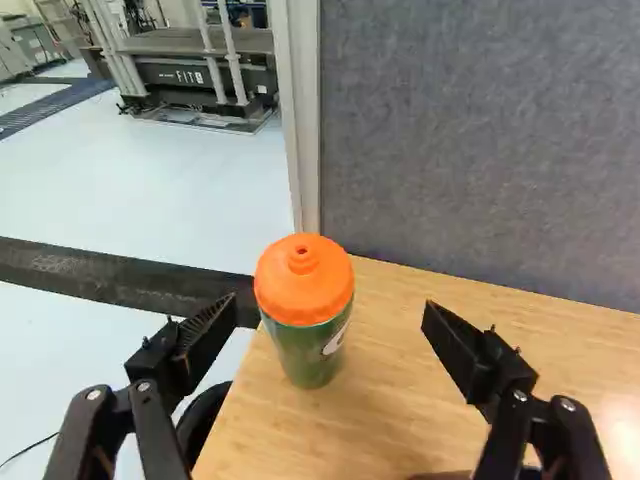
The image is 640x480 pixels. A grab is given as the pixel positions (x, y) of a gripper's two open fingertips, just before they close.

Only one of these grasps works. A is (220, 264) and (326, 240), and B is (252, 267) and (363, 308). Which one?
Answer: B

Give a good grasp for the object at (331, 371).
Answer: [[241, 298], [366, 281]]

